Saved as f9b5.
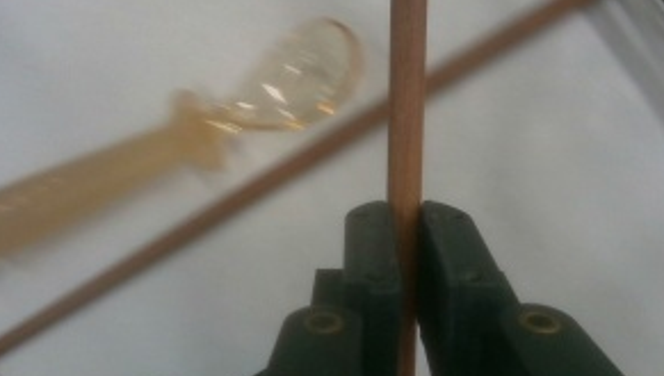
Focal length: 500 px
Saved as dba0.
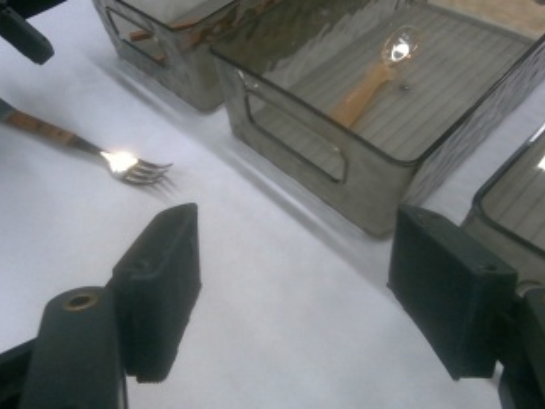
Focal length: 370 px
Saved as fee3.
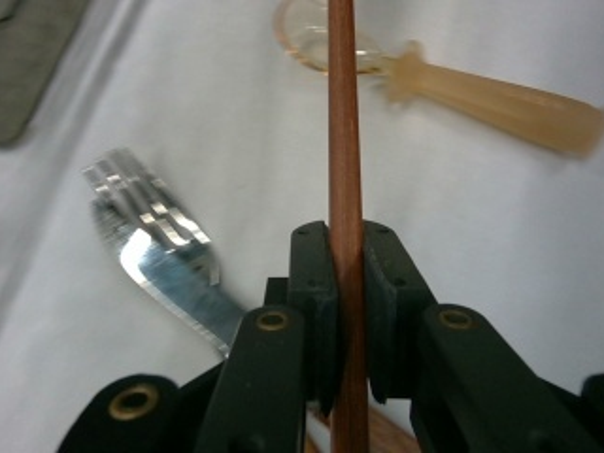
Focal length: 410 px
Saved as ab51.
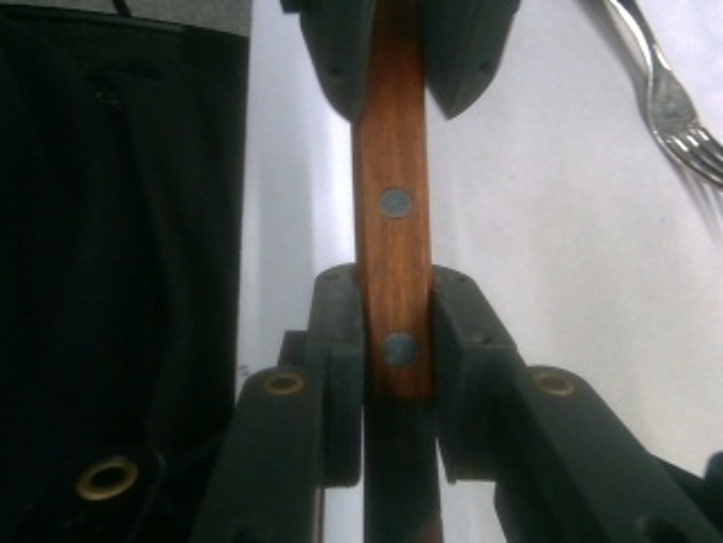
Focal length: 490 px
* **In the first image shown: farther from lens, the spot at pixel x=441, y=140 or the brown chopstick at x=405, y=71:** The spot at pixel x=441, y=140.
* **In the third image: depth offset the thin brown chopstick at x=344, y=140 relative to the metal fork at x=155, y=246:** -59 mm.
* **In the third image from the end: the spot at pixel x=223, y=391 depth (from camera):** 193 mm.
